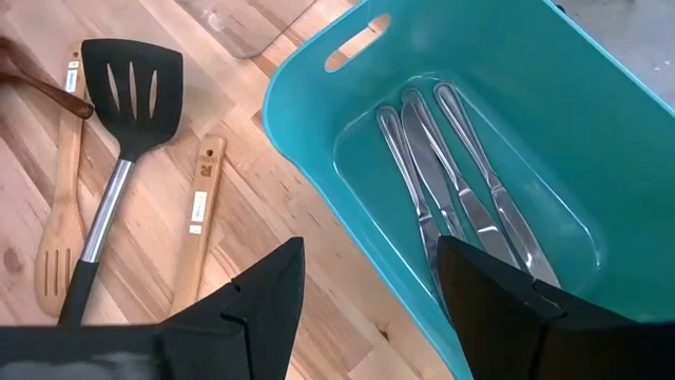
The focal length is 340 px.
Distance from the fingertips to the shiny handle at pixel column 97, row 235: 35 centimetres.
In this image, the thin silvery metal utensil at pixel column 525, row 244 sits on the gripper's right.
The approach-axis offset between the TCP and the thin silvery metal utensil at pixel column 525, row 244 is 16 centimetres.
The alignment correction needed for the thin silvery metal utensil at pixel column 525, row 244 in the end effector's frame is 15 centimetres right and 9 centimetres down.
